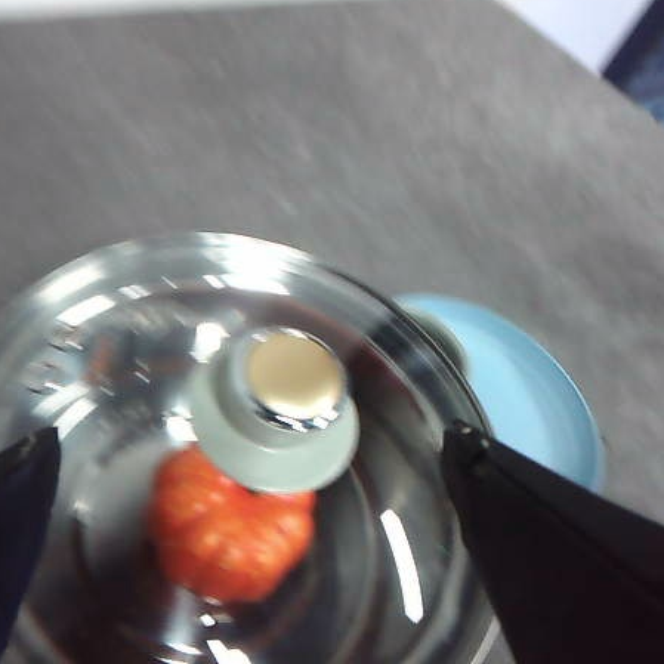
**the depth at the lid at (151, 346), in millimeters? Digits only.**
362

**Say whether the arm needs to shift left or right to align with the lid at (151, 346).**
left

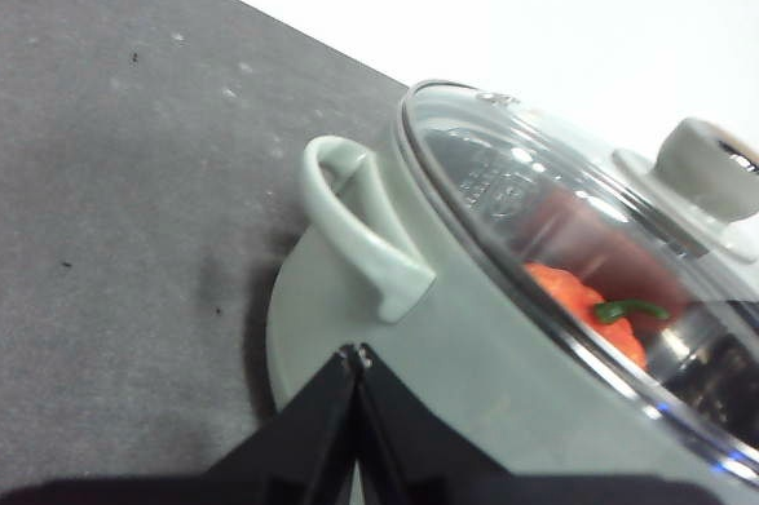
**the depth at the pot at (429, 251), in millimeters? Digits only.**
194

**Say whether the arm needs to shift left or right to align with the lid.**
right

